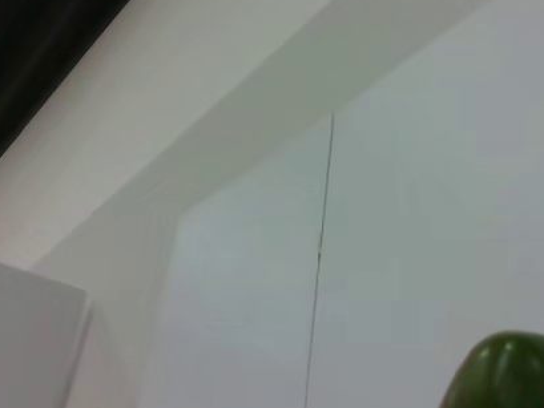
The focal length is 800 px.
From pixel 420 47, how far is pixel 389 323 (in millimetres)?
352

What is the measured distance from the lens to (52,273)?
1925 mm

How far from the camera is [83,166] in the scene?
6.761 feet

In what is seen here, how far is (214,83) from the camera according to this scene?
1514 mm

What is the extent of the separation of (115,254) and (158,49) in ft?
1.843

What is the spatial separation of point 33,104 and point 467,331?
283.3 cm

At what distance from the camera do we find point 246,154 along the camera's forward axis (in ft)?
4.156

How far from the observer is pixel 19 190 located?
257.4 centimetres

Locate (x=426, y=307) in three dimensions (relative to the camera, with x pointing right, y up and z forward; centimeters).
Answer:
(14.9, -10.0, 77.1)

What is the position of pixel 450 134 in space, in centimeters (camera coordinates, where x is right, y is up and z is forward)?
(18.9, 7.3, 84.4)

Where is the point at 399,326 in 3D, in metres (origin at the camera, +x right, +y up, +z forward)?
(0.126, -0.121, 0.792)

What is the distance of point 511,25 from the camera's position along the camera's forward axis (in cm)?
83.1

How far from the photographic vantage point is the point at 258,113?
129.0cm

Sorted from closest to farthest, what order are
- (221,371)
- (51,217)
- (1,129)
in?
(221,371) < (51,217) < (1,129)

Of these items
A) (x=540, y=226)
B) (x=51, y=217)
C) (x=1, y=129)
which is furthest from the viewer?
(x=1, y=129)

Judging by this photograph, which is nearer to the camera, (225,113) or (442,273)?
(442,273)

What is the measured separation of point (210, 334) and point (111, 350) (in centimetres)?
36.4

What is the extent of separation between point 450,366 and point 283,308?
1.012ft

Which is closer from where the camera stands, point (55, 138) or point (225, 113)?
point (225, 113)

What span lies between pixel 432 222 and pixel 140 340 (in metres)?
0.666

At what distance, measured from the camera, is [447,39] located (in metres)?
0.920

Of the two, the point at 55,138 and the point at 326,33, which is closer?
the point at 326,33

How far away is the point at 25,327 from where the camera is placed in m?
1.539
